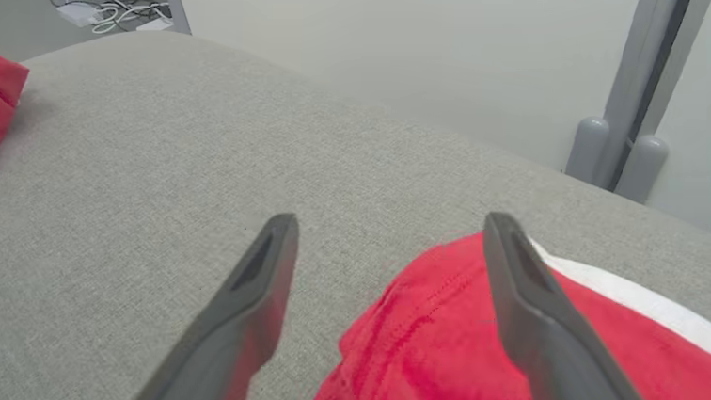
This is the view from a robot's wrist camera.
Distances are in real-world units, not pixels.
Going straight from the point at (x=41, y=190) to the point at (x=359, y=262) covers 221 millimeters.
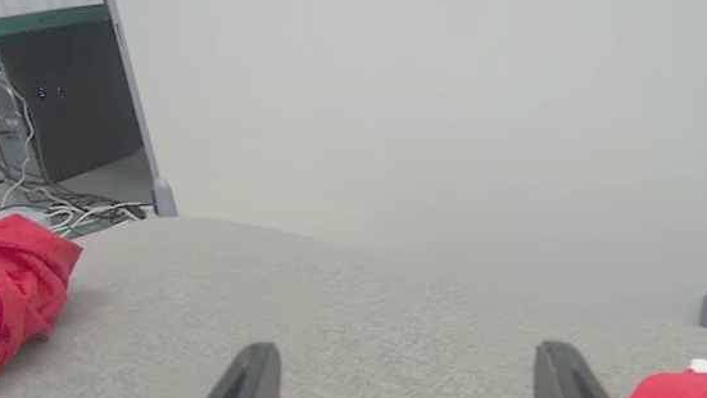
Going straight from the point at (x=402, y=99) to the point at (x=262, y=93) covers 248 millimeters.
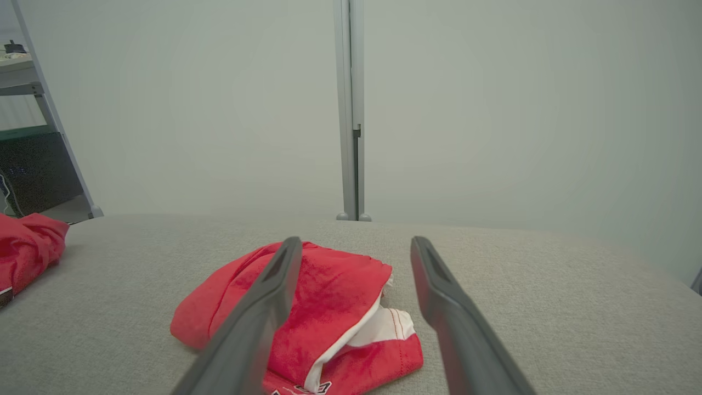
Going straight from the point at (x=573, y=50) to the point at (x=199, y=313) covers 834 millimeters.
